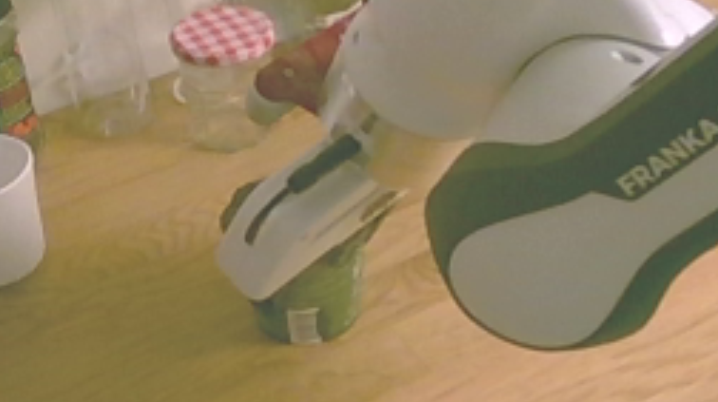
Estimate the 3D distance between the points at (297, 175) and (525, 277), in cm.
15.1
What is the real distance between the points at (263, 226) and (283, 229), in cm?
1.2
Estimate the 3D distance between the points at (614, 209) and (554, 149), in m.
0.030
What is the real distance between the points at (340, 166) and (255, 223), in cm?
5.2
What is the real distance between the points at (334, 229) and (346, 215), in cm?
1.0
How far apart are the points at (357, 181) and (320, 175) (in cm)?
2.9
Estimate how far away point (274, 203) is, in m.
0.537
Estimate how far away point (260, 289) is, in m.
0.585
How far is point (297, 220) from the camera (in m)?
0.551
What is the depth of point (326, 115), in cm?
57.5
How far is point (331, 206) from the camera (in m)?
0.559
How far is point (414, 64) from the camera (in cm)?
50.2
